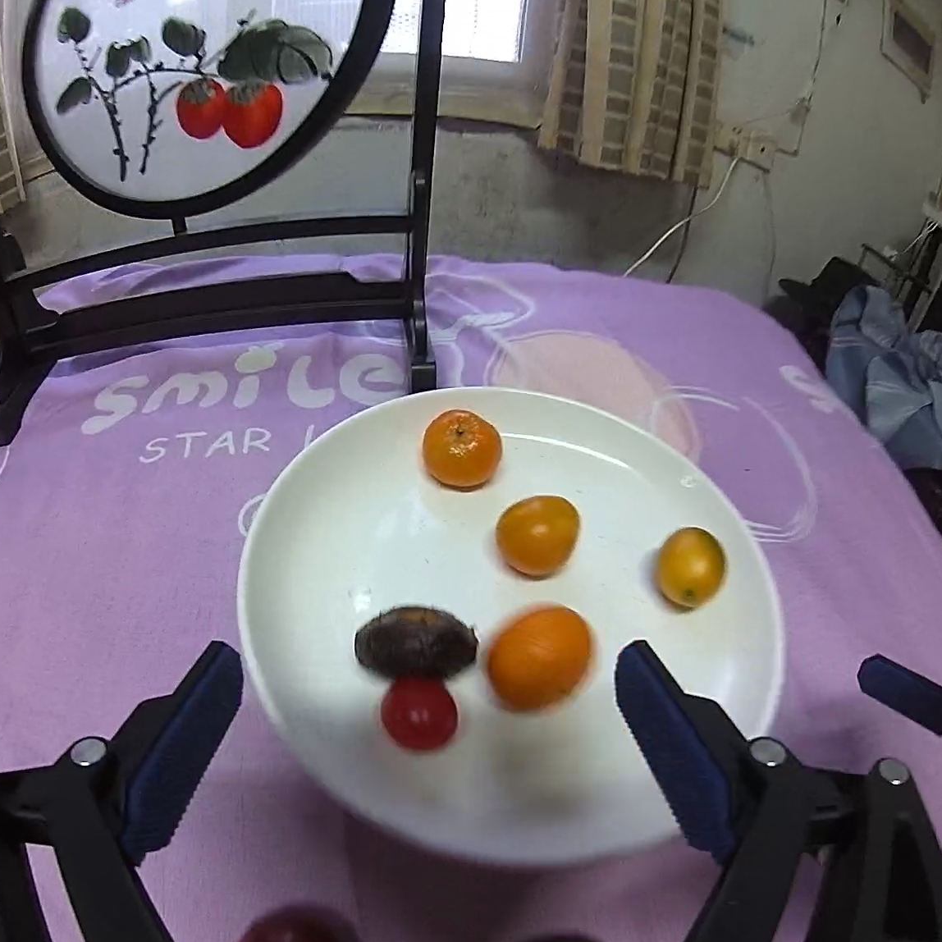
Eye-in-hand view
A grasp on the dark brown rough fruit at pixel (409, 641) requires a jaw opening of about 3 centimetres.
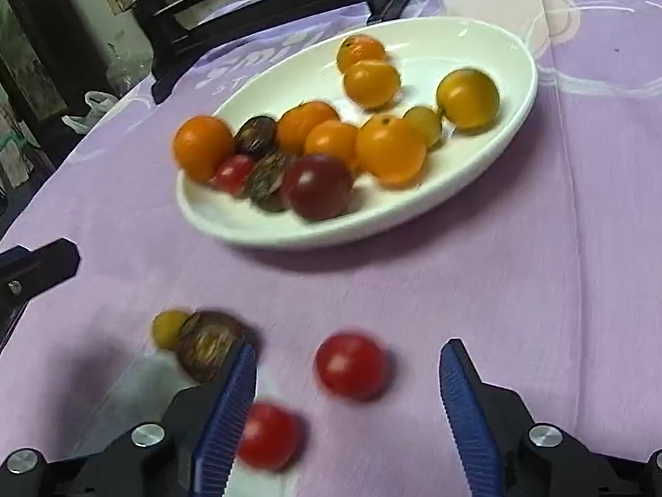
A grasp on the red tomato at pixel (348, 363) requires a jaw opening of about 3 centimetres.
